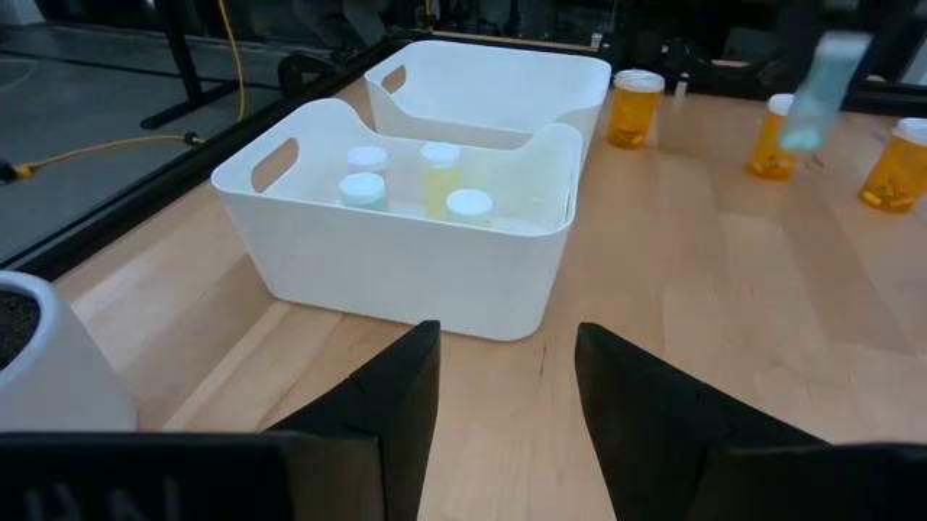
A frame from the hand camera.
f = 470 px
the white cap at [362, 187] left or right of hand ... Left.
camera range to the white cap at [362, 187] ... 27.8 cm.
